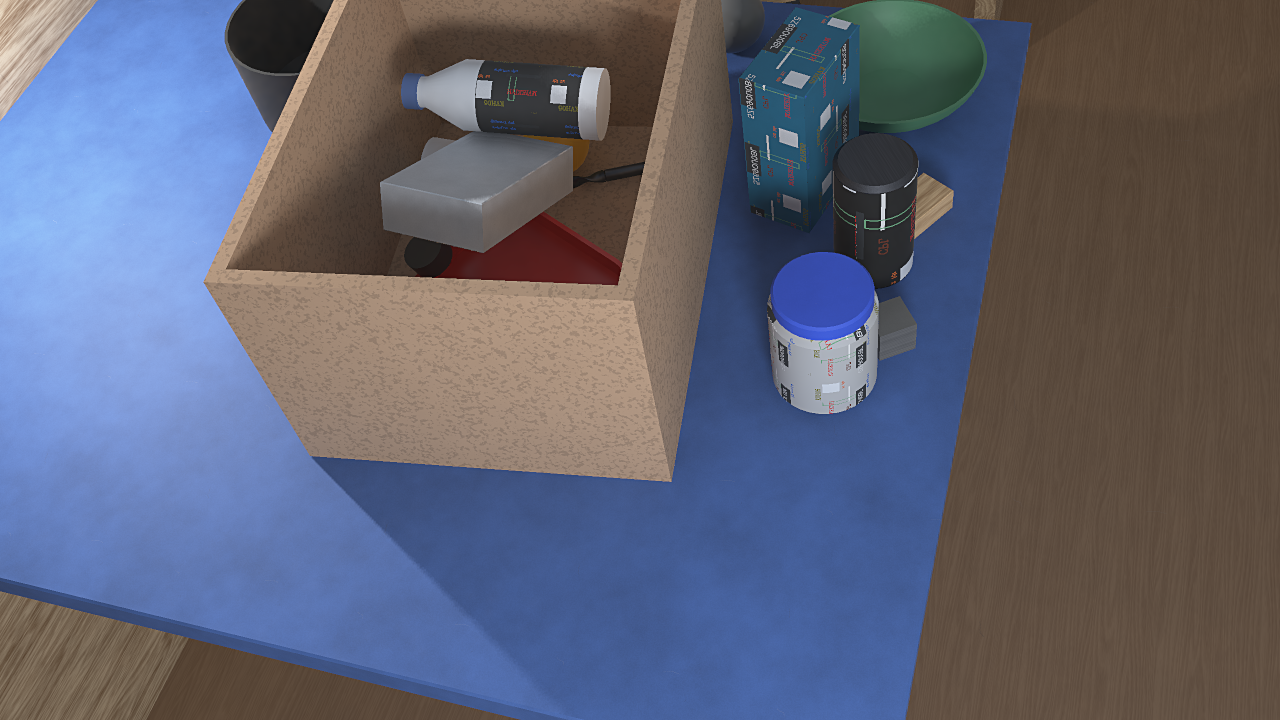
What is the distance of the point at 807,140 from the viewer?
3.439 feet

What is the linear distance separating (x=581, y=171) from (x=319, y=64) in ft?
0.93

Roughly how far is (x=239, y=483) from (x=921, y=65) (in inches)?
28.69

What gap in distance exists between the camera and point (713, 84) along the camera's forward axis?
3.610 ft

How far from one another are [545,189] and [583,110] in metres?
0.07

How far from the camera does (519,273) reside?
3.629ft

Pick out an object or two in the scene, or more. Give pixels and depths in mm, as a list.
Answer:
- box (799, 115): 1027 mm

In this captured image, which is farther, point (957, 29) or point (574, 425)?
point (957, 29)

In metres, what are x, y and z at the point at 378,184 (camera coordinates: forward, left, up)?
(1.135, 0.229, 0.154)

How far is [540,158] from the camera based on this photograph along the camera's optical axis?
41.35 inches

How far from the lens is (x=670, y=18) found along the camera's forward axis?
3.698ft

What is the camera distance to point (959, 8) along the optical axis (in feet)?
8.07

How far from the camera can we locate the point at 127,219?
1.26 m

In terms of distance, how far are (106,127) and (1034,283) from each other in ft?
4.50

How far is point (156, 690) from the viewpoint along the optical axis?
180.4cm

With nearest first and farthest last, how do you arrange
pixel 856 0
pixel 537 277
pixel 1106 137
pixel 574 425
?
pixel 574 425 < pixel 537 277 < pixel 1106 137 < pixel 856 0

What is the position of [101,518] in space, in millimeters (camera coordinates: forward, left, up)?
(1049, 436, -128)

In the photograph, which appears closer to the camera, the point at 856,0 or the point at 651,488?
the point at 651,488
